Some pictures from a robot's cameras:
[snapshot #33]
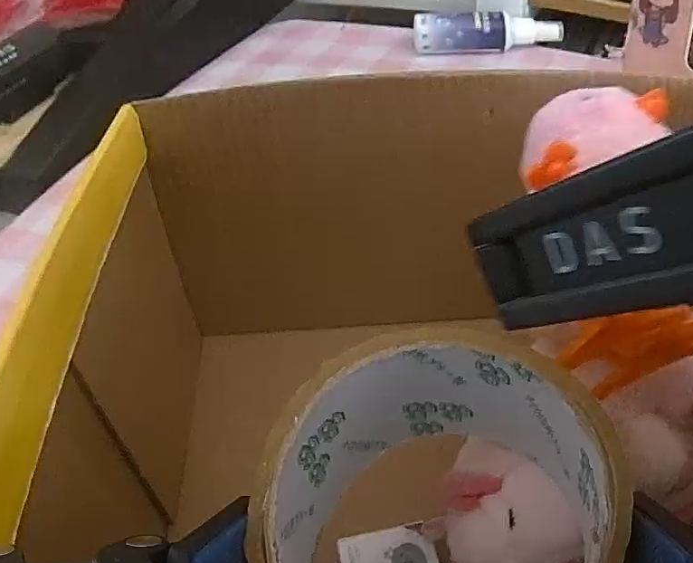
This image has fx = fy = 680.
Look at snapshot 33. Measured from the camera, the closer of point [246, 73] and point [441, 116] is point [441, 116].
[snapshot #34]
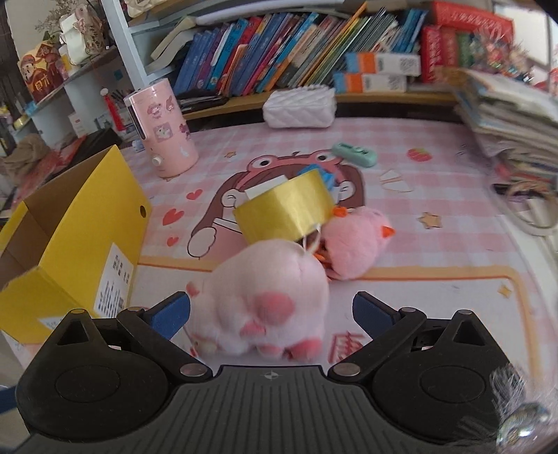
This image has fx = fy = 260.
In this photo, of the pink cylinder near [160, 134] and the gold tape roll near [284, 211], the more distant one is the pink cylinder.
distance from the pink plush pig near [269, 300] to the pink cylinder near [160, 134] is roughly 346 mm
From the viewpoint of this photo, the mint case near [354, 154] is 326 mm away.
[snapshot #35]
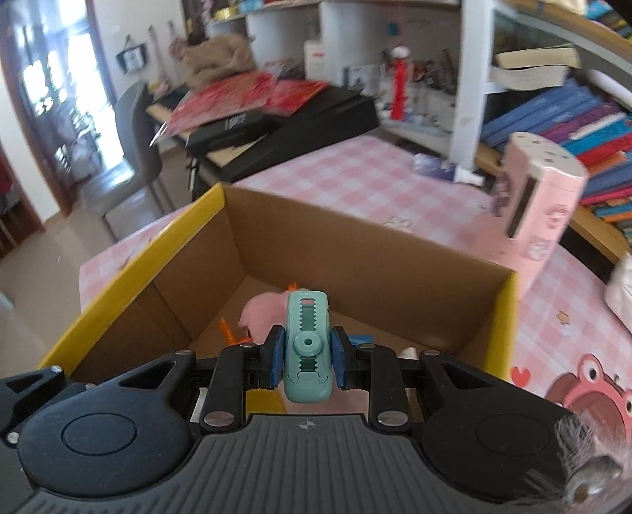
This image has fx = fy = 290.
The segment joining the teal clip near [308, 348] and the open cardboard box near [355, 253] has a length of 103 mm.
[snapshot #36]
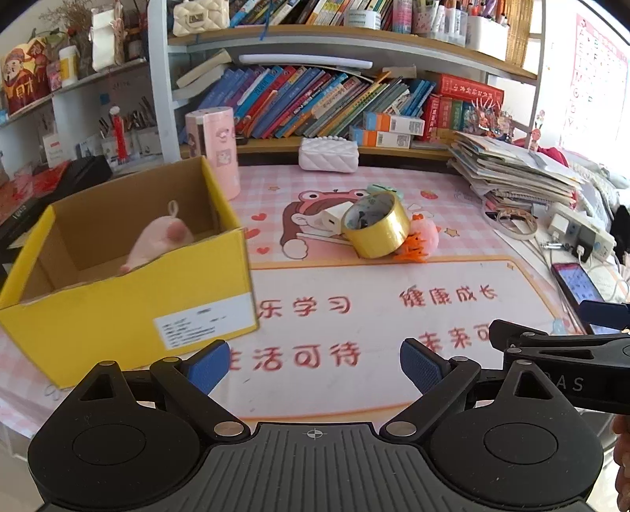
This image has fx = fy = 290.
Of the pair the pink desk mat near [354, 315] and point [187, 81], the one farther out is point [187, 81].
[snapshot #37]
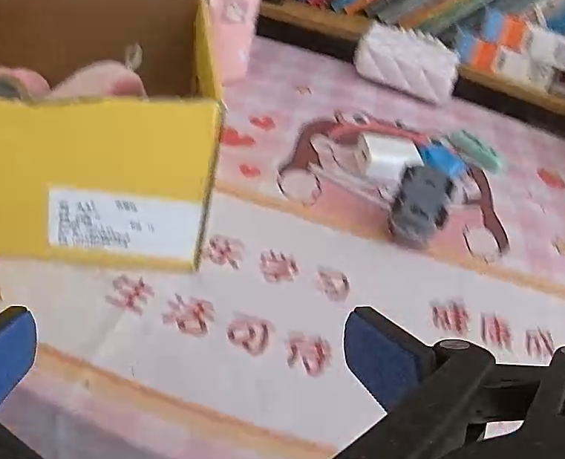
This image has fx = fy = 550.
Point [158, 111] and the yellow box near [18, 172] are 86 mm apart.
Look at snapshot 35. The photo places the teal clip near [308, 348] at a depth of 123 mm.
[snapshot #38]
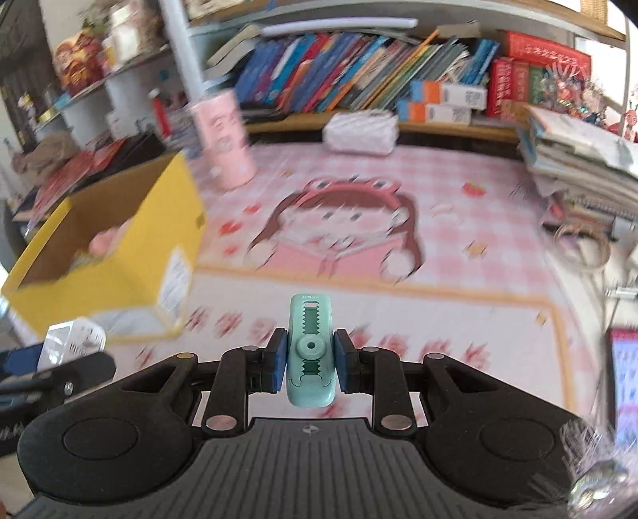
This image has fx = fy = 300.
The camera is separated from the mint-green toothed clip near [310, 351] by 125 mm.
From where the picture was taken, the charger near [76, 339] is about 145 mm away.
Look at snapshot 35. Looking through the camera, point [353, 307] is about 255 mm away.
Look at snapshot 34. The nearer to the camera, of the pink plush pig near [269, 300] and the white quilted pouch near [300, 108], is the pink plush pig.
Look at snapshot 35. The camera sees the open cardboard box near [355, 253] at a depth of 210 mm.
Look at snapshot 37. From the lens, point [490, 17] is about 659 mm away.
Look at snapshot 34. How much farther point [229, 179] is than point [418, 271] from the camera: 168 mm.
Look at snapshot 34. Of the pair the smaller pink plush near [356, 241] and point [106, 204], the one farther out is point [106, 204].
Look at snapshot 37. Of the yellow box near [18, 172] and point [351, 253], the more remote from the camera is point [351, 253].
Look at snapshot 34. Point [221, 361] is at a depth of 186 mm.
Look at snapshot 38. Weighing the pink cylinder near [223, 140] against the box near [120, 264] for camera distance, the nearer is the box.
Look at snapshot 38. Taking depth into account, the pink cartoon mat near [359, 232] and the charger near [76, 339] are 308 mm apart.
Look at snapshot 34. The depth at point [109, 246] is 236 mm.
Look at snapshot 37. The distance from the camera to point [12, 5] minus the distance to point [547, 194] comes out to -138 mm.
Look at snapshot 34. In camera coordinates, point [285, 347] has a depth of 159 mm.
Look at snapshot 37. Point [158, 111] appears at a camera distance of 268 mm.
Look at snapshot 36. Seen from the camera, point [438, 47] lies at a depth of 479 mm.
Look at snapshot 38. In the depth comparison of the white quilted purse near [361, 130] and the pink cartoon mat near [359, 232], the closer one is the pink cartoon mat.
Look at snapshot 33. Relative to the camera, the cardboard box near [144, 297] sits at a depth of 229 mm.
